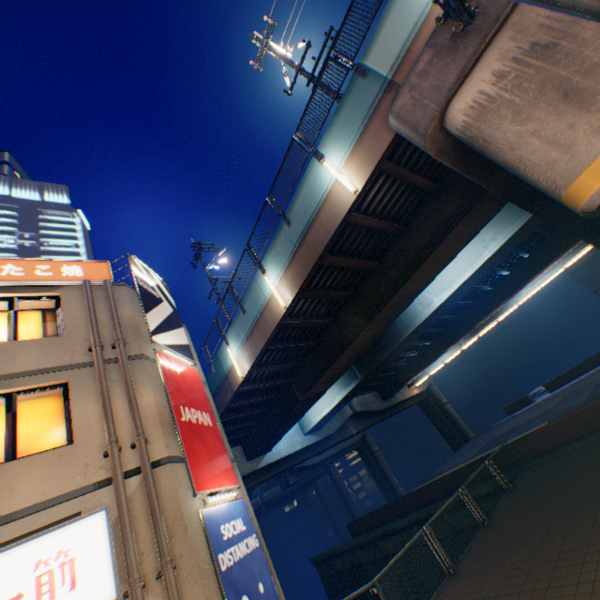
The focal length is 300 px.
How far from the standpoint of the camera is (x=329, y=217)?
32.1 feet

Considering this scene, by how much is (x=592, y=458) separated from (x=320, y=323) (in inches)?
402

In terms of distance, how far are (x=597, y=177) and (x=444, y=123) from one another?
294cm

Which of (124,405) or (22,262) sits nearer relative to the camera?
(124,405)

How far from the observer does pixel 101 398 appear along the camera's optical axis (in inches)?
280

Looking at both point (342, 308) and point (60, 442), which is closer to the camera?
point (60, 442)

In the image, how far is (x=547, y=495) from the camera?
29.9 feet

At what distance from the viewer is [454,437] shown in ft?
119

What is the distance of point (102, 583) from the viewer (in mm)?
5176

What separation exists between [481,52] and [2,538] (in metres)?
12.2

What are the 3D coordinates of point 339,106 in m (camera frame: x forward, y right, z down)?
(9.20, 1.22, -5.93)

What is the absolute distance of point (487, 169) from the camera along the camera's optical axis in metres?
7.50

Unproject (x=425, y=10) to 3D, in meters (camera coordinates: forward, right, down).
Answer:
(7.11, 2.97, -6.86)

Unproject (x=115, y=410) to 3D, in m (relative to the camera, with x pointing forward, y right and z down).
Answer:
(7.36, -4.52, 2.70)

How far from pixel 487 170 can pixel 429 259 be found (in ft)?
13.0

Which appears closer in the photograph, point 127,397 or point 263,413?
point 127,397

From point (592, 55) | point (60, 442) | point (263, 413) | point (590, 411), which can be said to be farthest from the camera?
point (263, 413)

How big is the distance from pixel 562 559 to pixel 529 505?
3.77 meters

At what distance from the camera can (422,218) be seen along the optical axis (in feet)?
36.0

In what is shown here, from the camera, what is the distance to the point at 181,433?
26.5ft

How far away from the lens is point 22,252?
135 ft

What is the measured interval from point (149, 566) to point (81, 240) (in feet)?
179

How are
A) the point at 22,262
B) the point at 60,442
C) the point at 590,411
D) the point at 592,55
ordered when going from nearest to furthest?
1. the point at 592,55
2. the point at 60,442
3. the point at 22,262
4. the point at 590,411
